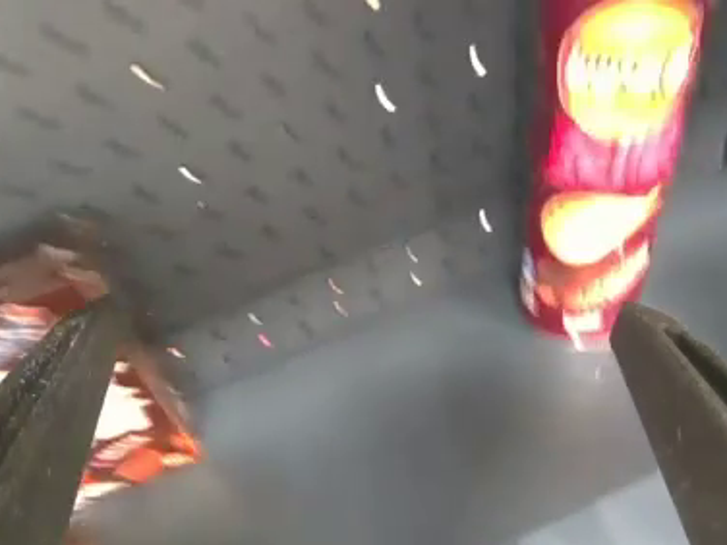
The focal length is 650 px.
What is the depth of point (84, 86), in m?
0.253
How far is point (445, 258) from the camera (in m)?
0.384
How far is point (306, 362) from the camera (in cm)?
39.1
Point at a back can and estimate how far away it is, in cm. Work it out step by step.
Pixel: (598, 174)
Edges: (538, 166), (671, 176)
Apparent span = sqrt((671 - 538)^2 + (176 - 166)^2) = 133 px
Actual span: about 5.3 cm
Depth = focal length * actual span / apparent span = 650 * 5.3 / 133 = 25.9 cm
